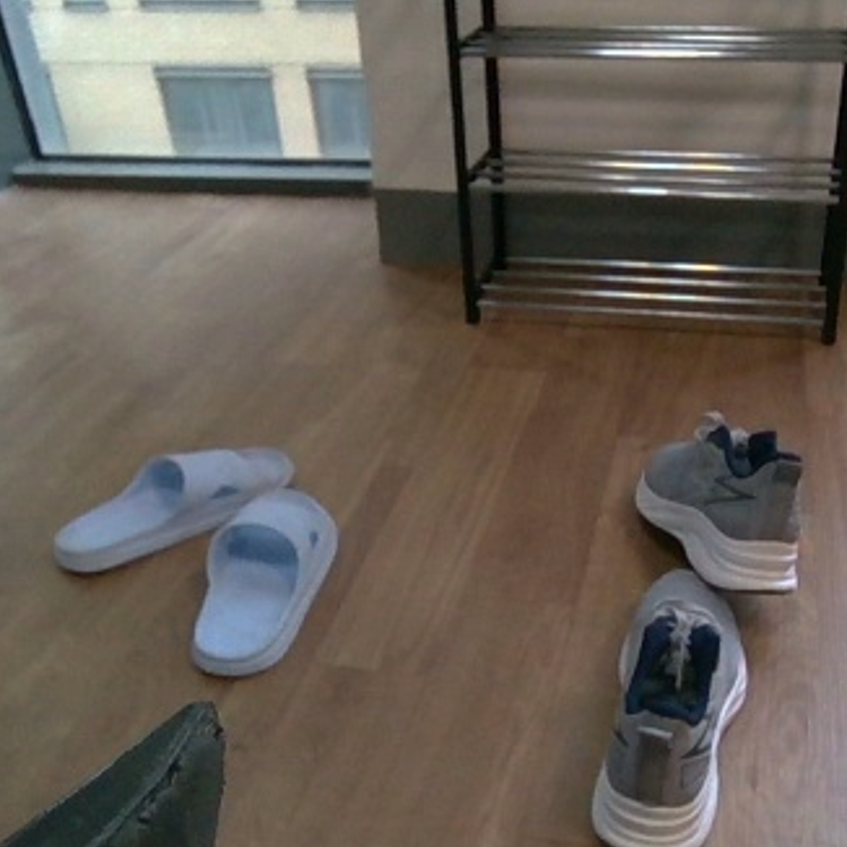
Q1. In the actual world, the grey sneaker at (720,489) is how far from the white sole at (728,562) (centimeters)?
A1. About 7.3 centimeters

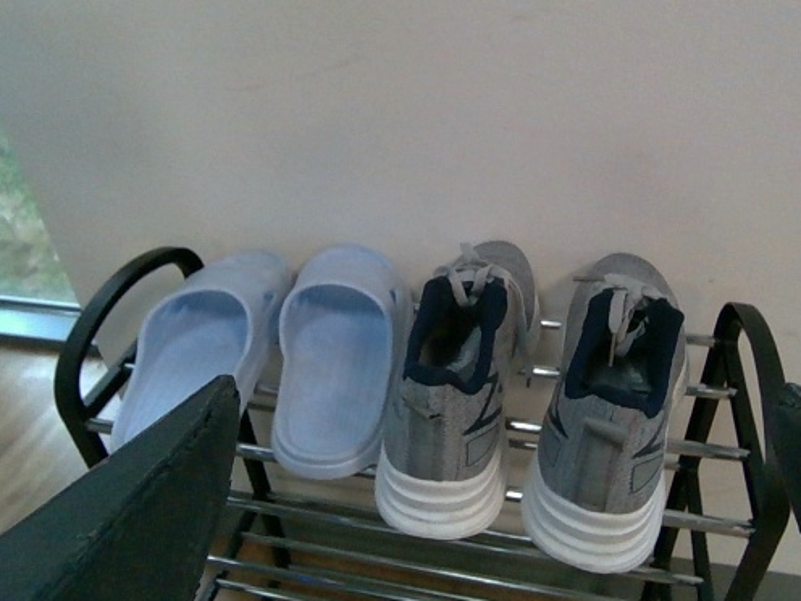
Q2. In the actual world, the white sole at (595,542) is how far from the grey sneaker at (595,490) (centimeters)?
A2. About 3.4 centimeters

